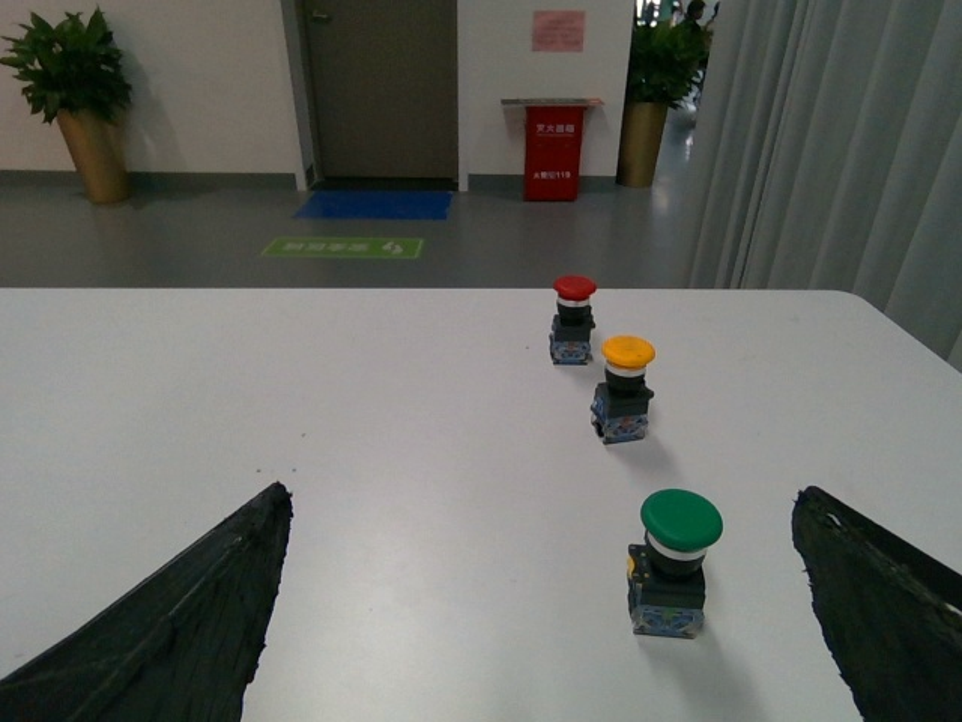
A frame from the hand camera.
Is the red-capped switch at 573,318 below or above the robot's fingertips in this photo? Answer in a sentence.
The red-capped switch at 573,318 appears above the robot's fingertips in the photo.
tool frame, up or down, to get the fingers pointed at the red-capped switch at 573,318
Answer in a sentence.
To aim directly at the red-capped switch at 573,318, the end effector must shift, in its own frame, down.
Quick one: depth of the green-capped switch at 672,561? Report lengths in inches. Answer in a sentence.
The green-capped switch at 672,561 is at a depth of 10.6 inches.
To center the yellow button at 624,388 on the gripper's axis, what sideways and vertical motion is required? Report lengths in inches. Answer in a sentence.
The sideways and vertical offset from the gripper's axis to the yellow button at 624,388 is 3.6 inches right and 6.0 inches down.
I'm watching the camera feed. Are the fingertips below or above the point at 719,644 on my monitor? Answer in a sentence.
The fingertips appear above the point at 719,644 in the picture.
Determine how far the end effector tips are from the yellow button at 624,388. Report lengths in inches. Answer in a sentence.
The yellow button at 624,388 is located 13.0 inches from the end effector's fingertips.
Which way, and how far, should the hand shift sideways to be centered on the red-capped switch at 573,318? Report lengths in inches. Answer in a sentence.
The sideways correction needed to align the end effector with the red-capped switch at 573,318 is 2.8 inches right.
